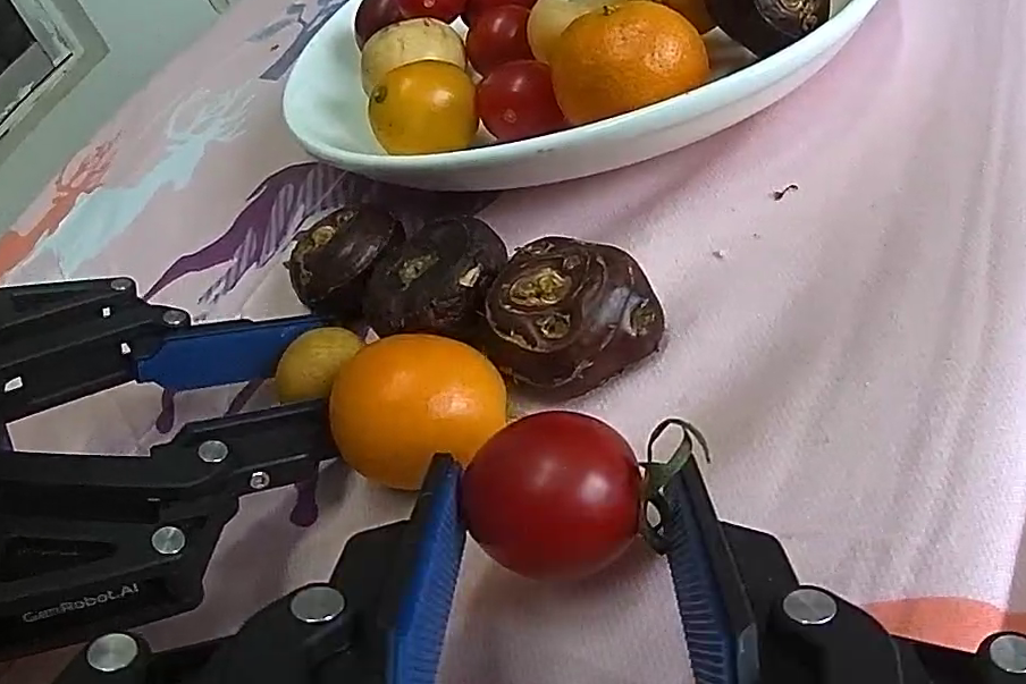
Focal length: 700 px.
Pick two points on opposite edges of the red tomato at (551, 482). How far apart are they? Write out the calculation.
Physical span: about 2.8 cm
Endpoints: (551, 412), (551, 577)
Span in pixels = 577 - 412 = 165 px
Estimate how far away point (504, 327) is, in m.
0.162
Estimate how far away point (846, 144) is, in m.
0.192
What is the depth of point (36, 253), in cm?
35.6
